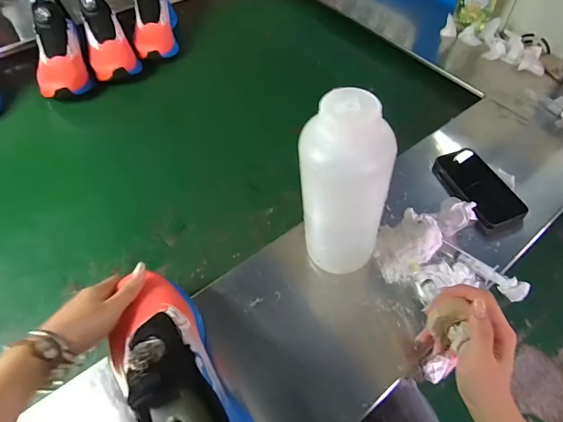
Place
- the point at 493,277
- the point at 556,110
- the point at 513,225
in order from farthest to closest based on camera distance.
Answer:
the point at 556,110 → the point at 513,225 → the point at 493,277

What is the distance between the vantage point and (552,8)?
658 millimetres

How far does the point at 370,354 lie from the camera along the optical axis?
1.391 feet

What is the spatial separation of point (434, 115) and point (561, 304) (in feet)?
3.240

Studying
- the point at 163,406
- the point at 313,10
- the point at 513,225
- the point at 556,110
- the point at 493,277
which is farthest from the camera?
the point at 313,10

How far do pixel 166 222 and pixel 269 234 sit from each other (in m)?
0.169

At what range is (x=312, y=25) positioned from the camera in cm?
93.6

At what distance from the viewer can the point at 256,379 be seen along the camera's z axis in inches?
16.78

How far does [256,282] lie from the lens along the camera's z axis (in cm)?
48.5

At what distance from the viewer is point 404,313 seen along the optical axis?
0.441m

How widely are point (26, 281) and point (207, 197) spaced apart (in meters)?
0.275

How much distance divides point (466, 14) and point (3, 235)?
97.9 cm

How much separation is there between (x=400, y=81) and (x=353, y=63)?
153 mm

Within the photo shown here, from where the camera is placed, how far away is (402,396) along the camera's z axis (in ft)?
1.821

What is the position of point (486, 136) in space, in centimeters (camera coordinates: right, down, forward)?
(40.6, -14.8, 65.8)

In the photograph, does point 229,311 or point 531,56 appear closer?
point 229,311

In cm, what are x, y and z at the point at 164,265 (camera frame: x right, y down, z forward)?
(-16.4, 7.7, 54.0)

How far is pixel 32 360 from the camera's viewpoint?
1.100ft

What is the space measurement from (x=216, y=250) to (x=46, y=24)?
1.981 feet

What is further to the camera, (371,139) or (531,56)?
(531,56)

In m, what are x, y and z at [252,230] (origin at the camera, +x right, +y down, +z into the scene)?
(-0.042, 0.028, 0.562)

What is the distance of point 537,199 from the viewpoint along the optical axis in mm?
628

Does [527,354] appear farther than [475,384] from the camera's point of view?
Yes
